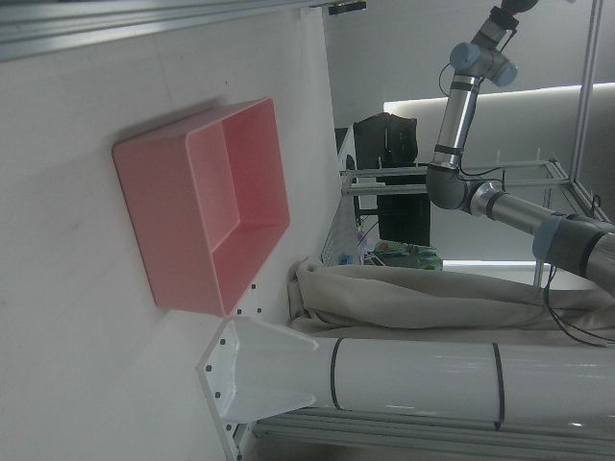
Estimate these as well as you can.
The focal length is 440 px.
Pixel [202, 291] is 0.078 m above the table.
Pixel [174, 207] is 0.067 m above the table.
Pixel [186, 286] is 0.056 m above the table.
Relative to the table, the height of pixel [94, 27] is 0.171 m.
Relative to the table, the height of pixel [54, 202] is 0.000 m.
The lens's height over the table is 0.347 m.
